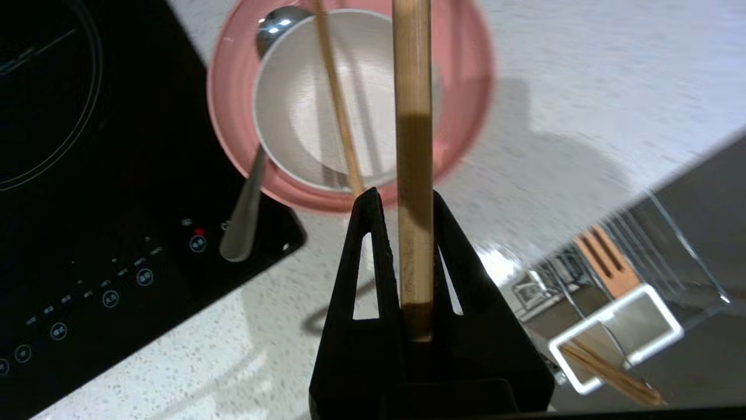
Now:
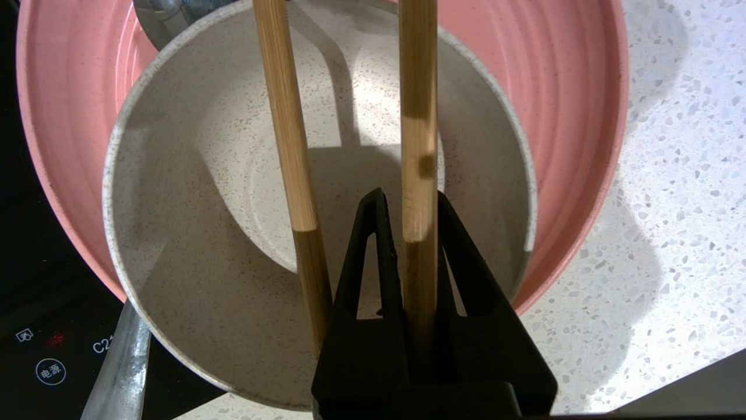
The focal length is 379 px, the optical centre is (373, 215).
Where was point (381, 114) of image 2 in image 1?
[376, 85]
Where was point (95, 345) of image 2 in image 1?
[223, 225]
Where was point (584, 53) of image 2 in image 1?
[471, 37]
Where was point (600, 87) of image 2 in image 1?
[480, 49]
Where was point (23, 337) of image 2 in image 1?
[185, 223]
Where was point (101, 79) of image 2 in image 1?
[239, 83]
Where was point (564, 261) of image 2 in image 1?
[476, 129]
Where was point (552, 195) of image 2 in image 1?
[470, 108]
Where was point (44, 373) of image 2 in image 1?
[194, 244]
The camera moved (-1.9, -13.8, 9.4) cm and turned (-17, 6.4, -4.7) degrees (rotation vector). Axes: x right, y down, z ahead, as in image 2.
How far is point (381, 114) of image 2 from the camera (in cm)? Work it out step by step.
Match in image 1: (376, 85)
Lens distortion: small
Without the rotation = (376, 85) rotated by (17, -6.4, 4.7) degrees = (348, -62)
Shift in y = -62 − 114 = -176 px
Pixels from centre = -62 − 215 = -277 px
Depth = (focal length × move down − pixels from centre × move ahead) ÷ shift = (379 × (-13.8) − (-277) × 9.4) ÷ (-176) = (-5230.2 − (-2603.8)) ÷ (-176) = -2626.4 ÷ (-176) = 14.9 cm
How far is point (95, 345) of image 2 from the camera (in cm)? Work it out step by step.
Match in image 1: (223, 225)
Lens distortion: small
Without the rotation = (223, 225) rotated by (17, -6.4, 4.7) degrees = (168, 92)
Shift in y = 92 − 345 = -253 px
Pixels from centre = 92 − 215 = -123 px
Depth = (focal length × move down − pixels from centre × move ahead) ÷ shift = (379 × (-13.8) − (-123) × 9.4) ÷ (-253) = (-5230.2 − (-1156.2)) ÷ (-253) = -4074 ÷ (-253) = 16.1 cm
